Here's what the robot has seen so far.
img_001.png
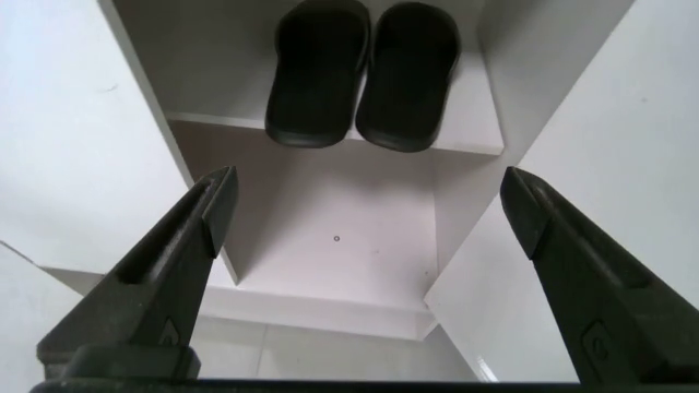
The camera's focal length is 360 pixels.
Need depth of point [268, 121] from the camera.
30.3 cm.
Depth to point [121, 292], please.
7.2 cm.
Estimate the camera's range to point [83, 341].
6.2 cm.
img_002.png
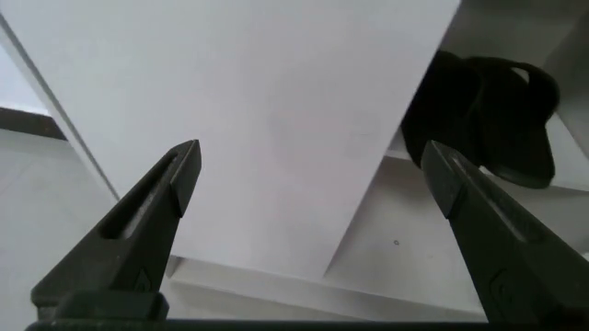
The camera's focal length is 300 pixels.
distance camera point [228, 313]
49.5 cm.
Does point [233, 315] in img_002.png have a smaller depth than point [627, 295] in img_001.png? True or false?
False.
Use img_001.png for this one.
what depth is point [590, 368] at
8.1 cm.
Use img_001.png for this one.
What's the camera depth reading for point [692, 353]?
6.2 cm.
